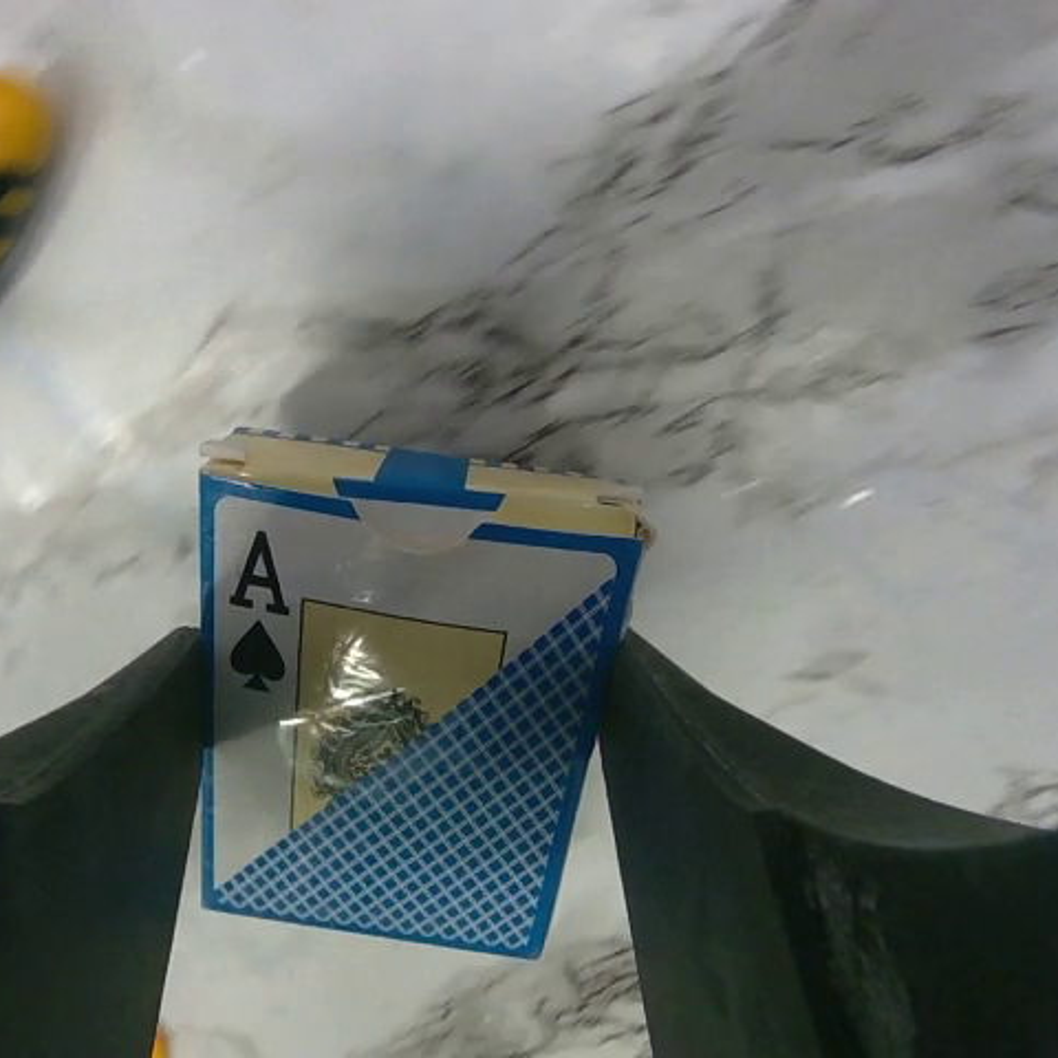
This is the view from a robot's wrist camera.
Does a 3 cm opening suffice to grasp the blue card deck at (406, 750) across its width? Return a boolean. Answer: False
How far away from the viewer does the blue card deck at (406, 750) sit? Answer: 13.8 cm
